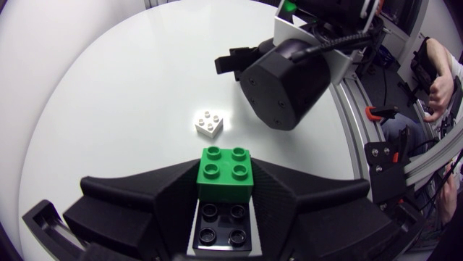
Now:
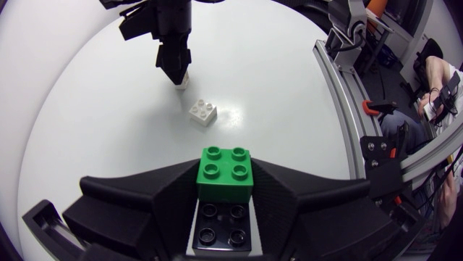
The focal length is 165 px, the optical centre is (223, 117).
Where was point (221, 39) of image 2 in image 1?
[224, 47]
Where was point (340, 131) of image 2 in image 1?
[344, 138]
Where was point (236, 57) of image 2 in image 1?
hidden
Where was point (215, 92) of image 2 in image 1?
[221, 103]
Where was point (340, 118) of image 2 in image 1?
[344, 125]
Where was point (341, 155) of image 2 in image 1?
[346, 161]
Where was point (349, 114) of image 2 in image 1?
[352, 121]
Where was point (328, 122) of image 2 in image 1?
[333, 130]
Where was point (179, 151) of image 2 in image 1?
hidden
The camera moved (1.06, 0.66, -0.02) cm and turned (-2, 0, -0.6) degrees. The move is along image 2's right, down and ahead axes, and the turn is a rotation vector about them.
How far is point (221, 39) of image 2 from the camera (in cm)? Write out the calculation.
Same point in image 1: (224, 47)
Lens distortion: too large to triangulate
Depth ≈ 38.4 cm
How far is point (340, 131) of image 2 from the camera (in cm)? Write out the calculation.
Same point in image 1: (344, 138)
Lens distortion: too large to triangulate
Depth ≈ 24.3 cm
